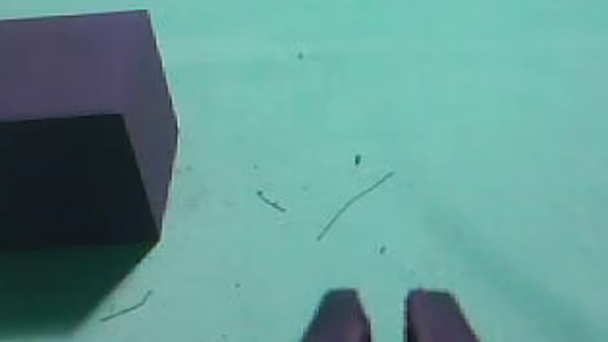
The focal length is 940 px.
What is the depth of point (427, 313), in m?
0.11
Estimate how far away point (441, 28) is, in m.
0.39
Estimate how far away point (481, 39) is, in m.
0.38
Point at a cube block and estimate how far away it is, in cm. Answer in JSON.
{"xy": [58, 116], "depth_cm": 27.3}
